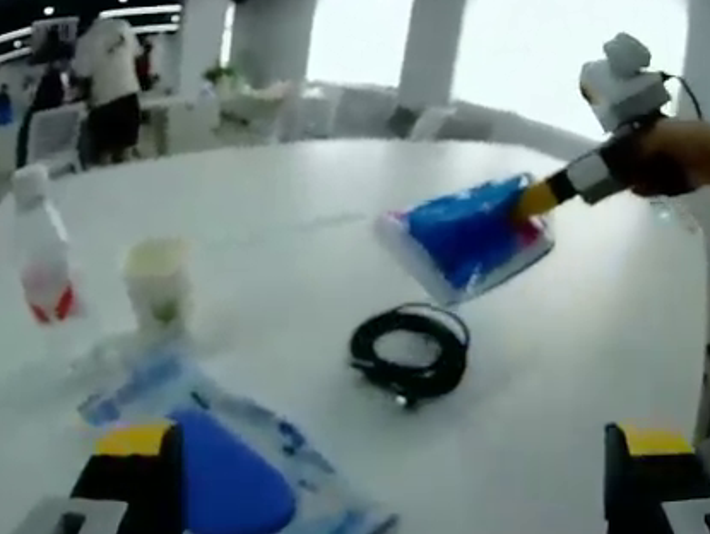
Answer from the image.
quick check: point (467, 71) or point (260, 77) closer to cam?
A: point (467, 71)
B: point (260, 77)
A

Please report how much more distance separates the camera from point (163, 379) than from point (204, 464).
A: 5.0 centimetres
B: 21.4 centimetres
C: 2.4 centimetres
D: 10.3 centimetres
A

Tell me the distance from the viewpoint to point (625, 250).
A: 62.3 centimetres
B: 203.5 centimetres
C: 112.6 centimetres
A

